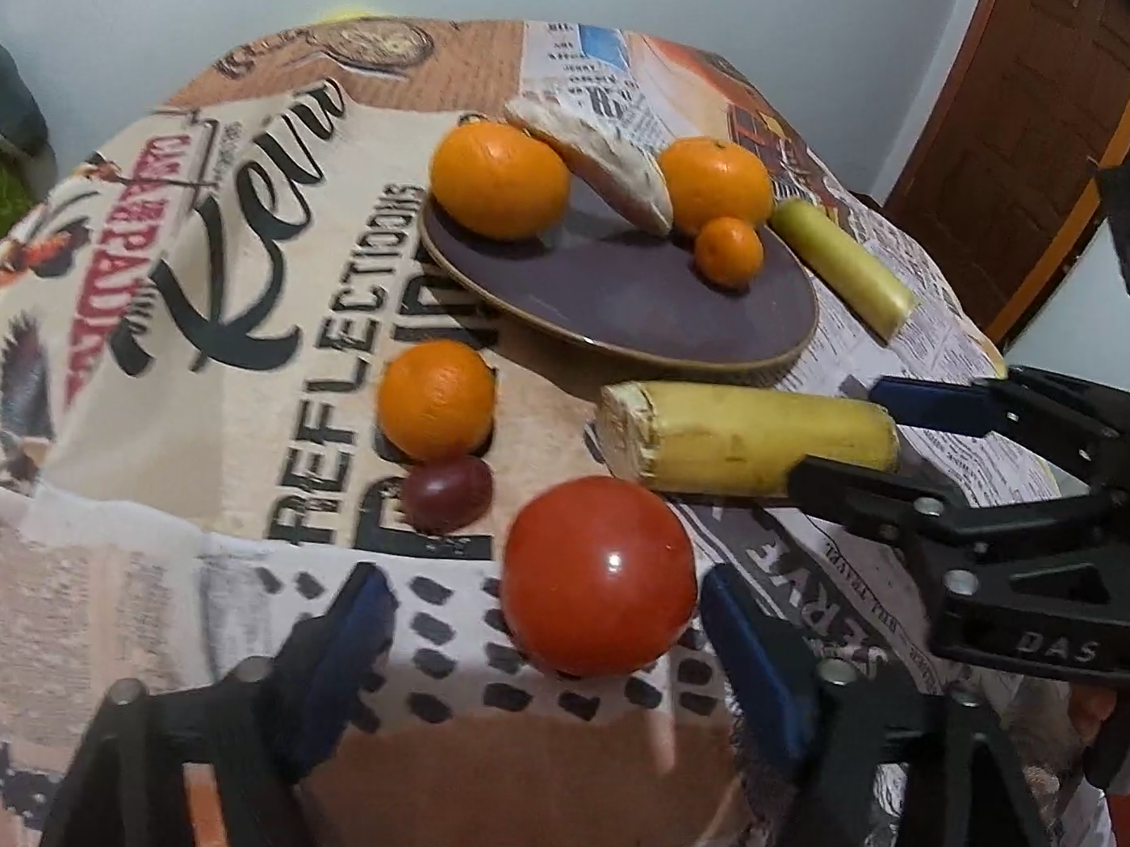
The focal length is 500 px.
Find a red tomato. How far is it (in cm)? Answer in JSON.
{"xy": [599, 574], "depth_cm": 10.1}
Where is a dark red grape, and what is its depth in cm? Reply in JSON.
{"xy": [448, 492], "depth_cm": 13.7}
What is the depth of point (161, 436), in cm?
13.4
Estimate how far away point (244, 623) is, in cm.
11.4
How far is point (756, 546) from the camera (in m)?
0.149
